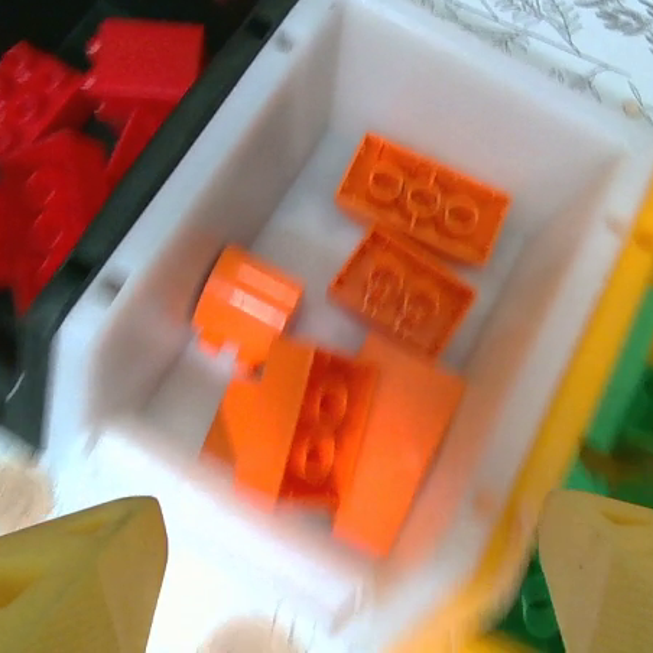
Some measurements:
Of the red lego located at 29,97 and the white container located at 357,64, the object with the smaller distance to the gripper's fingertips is the white container.
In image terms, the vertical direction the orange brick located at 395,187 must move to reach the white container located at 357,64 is up.
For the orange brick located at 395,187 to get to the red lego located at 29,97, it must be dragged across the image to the left.
